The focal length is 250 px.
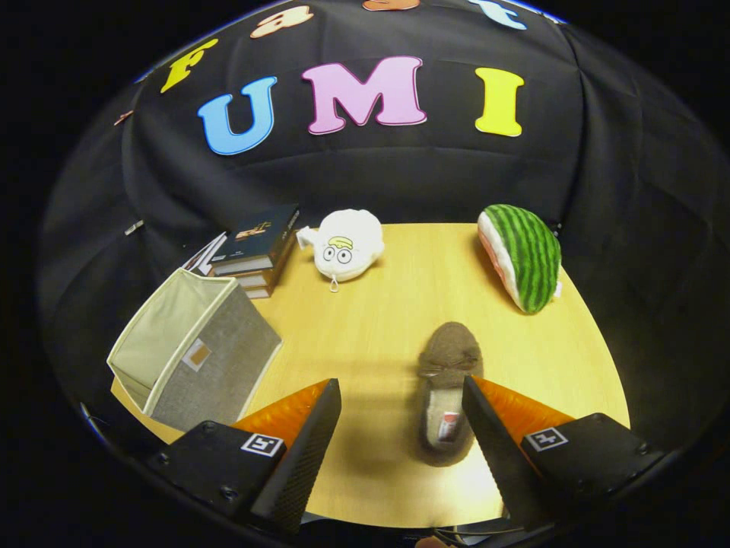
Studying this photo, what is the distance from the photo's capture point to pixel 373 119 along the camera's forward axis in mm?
606

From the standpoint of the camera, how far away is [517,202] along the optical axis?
0.73m

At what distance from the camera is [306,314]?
1.609ft

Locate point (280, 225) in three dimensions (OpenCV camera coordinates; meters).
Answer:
(-0.212, -0.136, 0.584)

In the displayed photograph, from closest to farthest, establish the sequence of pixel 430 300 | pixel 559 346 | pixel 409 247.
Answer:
pixel 559 346
pixel 430 300
pixel 409 247

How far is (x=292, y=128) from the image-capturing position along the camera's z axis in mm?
637

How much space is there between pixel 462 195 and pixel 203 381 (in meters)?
0.86

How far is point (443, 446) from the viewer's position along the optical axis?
8.43 inches

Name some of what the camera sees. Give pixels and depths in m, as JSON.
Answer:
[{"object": "storage box", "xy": [195, 354], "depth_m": 0.248}, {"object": "bench", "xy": [396, 304], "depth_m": 0.471}, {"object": "brown shoe", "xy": [449, 395], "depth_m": 0.248}]

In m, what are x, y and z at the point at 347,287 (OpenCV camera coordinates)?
(-0.037, 0.032, 0.535)

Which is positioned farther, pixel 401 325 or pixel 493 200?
pixel 493 200

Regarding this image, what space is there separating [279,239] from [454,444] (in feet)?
1.79

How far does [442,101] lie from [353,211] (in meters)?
0.48

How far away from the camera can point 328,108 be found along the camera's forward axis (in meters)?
0.59

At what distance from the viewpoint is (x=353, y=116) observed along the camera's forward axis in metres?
0.60

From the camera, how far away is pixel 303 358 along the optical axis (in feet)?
1.34

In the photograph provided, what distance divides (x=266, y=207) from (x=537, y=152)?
977 mm

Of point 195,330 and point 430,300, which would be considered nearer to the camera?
point 195,330
